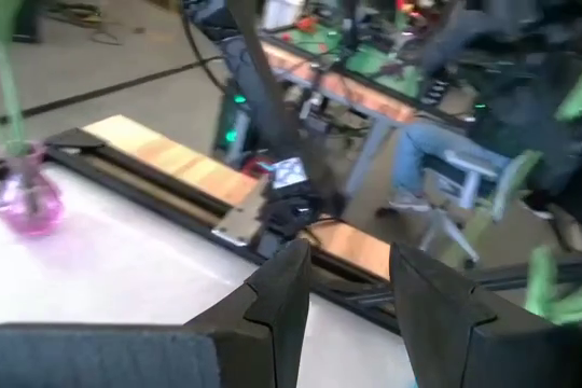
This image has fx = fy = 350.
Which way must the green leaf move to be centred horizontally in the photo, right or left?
left

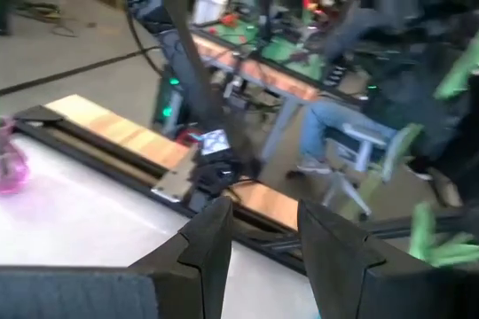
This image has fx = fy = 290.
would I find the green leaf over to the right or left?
right

